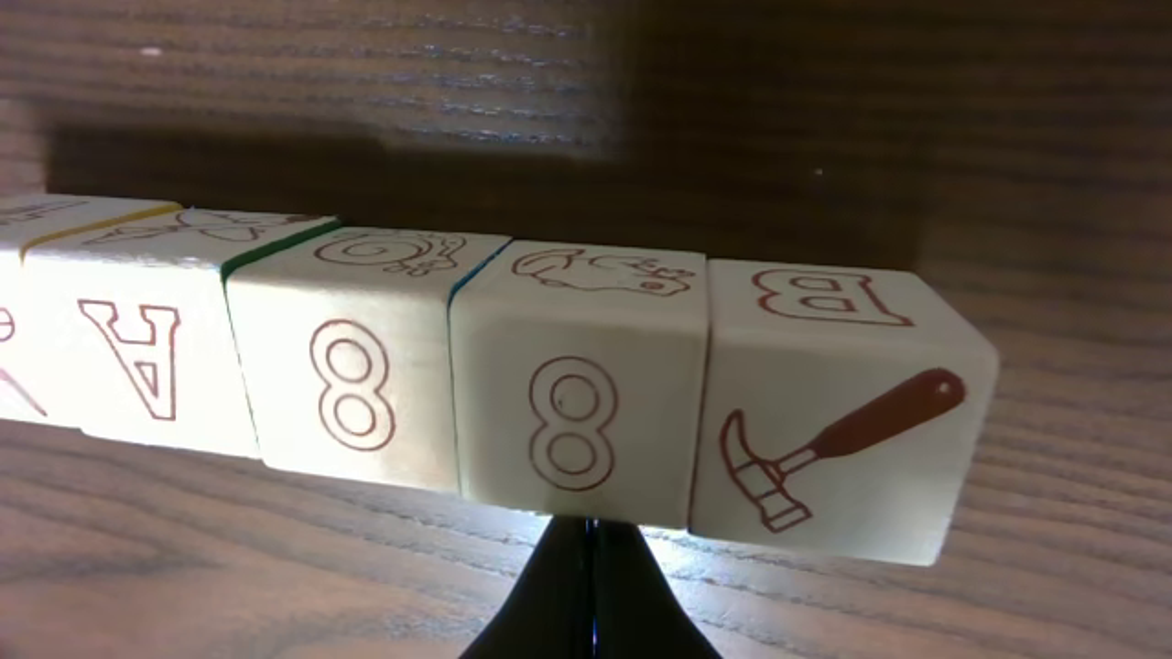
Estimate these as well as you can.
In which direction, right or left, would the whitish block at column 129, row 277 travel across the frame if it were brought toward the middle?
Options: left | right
right
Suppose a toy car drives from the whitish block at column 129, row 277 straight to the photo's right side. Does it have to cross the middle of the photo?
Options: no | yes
yes
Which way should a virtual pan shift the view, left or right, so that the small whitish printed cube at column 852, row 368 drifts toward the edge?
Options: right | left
left
